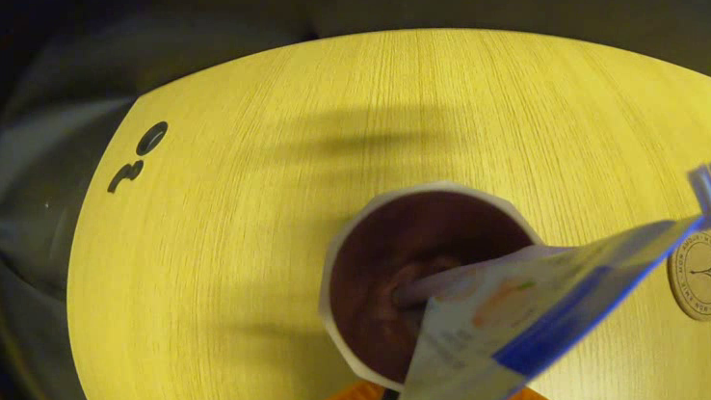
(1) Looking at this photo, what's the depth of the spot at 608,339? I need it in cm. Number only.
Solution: 12.6
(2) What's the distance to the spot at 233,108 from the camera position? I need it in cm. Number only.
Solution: 30.1
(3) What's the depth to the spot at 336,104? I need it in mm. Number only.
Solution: 266
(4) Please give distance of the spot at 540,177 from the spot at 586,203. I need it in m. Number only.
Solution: 0.041
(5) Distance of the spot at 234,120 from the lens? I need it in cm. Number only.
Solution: 29.1
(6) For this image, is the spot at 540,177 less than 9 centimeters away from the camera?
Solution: No
